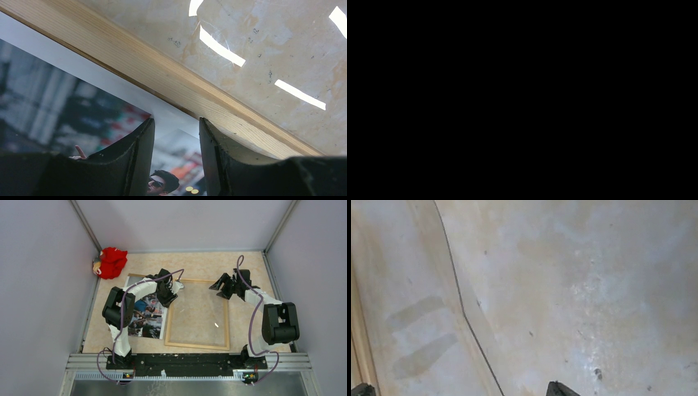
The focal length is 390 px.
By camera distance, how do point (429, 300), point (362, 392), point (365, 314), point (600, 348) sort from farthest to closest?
1. point (365, 314)
2. point (429, 300)
3. point (600, 348)
4. point (362, 392)

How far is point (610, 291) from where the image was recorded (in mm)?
190

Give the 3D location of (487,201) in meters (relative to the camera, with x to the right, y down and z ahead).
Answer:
(-0.022, -0.054, 0.223)

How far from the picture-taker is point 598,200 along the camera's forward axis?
18.4cm

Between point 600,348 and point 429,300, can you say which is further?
point 429,300

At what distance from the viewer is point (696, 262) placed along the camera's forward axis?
0.165m

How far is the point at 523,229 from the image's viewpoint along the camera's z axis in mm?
212

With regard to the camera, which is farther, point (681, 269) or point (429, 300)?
point (429, 300)

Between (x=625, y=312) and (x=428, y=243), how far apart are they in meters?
0.142

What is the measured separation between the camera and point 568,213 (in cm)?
19.4

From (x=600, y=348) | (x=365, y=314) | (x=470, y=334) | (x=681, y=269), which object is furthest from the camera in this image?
(x=365, y=314)

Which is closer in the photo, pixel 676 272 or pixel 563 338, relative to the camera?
pixel 676 272

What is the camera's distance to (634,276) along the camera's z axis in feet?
0.594

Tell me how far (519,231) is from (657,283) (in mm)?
77

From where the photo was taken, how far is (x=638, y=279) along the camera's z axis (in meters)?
0.180

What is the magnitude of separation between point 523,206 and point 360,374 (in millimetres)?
246

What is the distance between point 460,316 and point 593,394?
0.103m

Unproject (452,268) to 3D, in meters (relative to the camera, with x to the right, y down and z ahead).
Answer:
(-0.047, -0.019, 0.254)

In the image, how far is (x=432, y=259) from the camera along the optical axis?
0.871 ft

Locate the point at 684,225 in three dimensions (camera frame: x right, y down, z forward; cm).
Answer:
(6.1, -2.8, 16.4)

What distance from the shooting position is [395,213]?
0.913 ft

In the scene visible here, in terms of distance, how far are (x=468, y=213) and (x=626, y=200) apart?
96 millimetres
